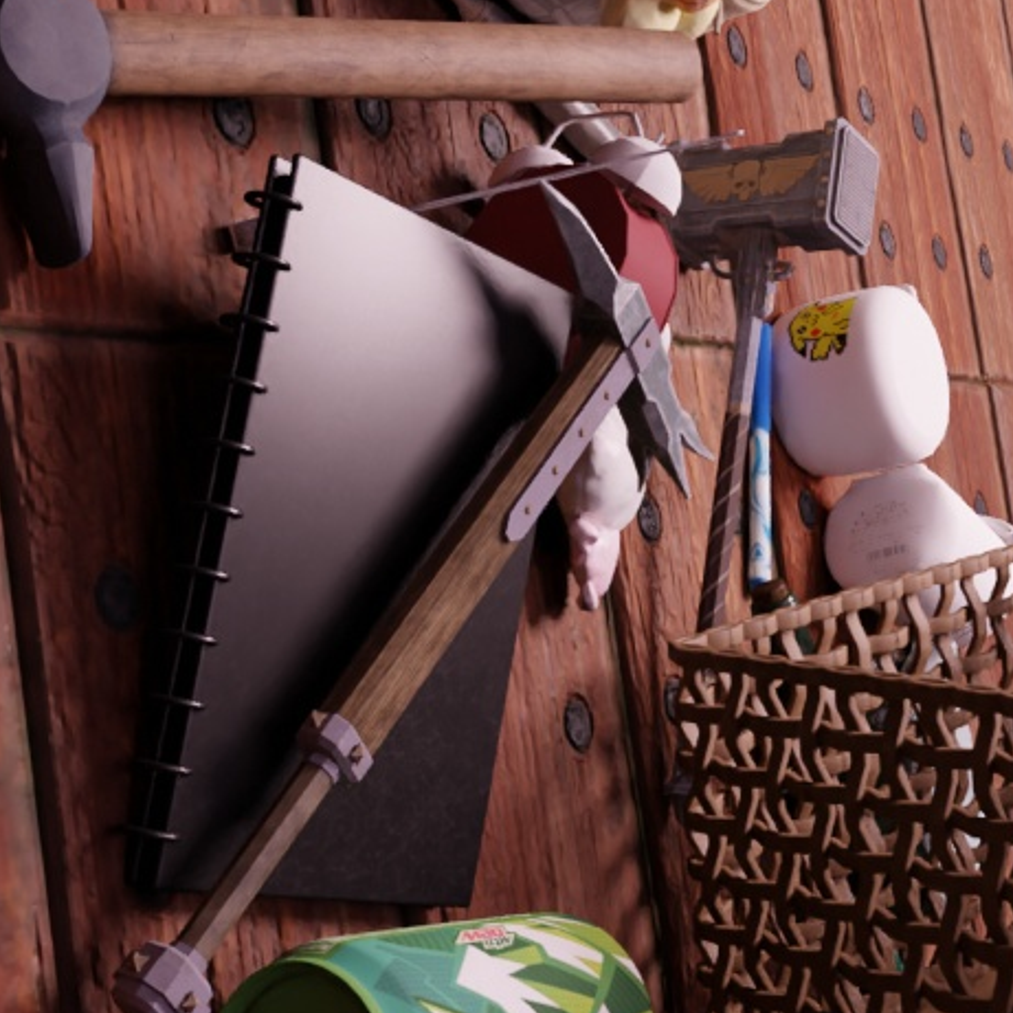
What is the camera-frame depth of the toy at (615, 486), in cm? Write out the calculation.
Edge pixels: (667, 330), (573, 597)
Actual span across the line of sight ≈ 11.8 cm
Span in pixels = √((667 - 573)² + (597 - 330)²) = 283 px
Focal length ≈ 2020 px
Depth = focal length · actual span / span in pixels = 2020 · 11.8 / 283 = 84.2 cm
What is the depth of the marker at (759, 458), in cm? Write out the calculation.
Edge pixels: (760, 327), (760, 586)
Actual span across the line of sight ≈ 12.9 cm
Span in pixels = 586 - 327 = 259 px
Depth = focal length · actual span / span in pixels = 2020 · 12.9 / 259 = 100.6 cm
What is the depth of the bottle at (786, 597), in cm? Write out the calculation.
Edge pixels: (749, 596), (928, 835)
Actual span across the line of sight ≈ 14.3 cm
Span in pixels = √((928 - 749)² + (835 - 596)²) = 299 px
Depth = focal length · actual span / span in pixels = 2020 · 14.3 / 299 = 96.6 cm
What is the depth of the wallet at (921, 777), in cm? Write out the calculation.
Edge pixels: (937, 635), (935, 872)
Actual span across the line of sight ≈ 12.3 cm
Span in pixels = √((937 - 935)² + (872 - 635)²) = 237 px
Depth = focal length · actual span / span in pixels = 2020 · 12.3 / 237 = 104.8 cm
